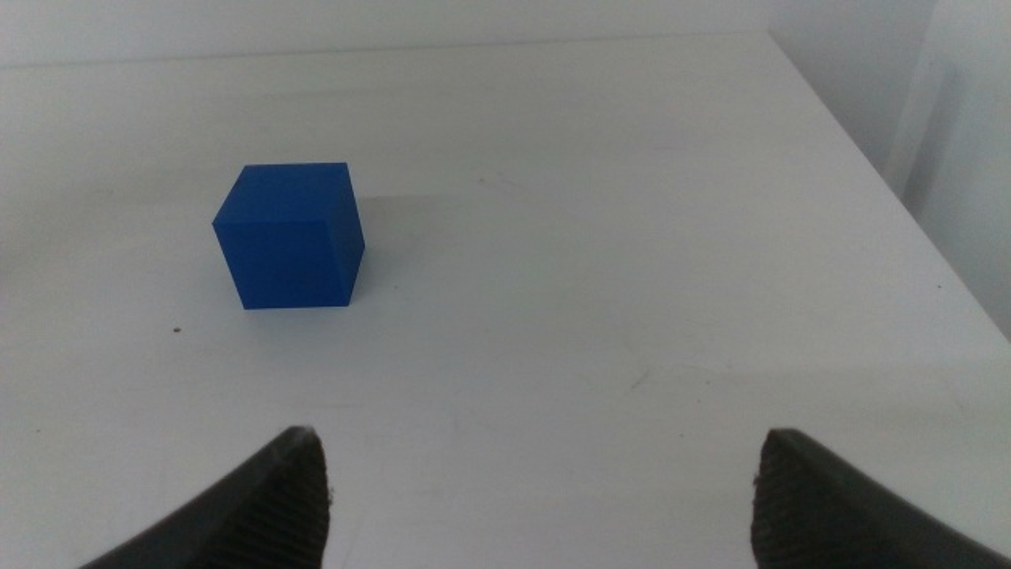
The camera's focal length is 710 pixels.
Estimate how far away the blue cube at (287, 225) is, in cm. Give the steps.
Actual size ≈ 6.9 cm
Opposite edges: (285, 165), (290, 307)
Size in the image = √((290 - 285)² + (307 - 165)²) = 142 px
Depth = focal length · actual size / size in the image = 710 · 6.9 / 142 = 34.5 cm
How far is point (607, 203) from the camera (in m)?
0.41
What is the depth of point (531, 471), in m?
0.27
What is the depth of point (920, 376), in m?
0.30
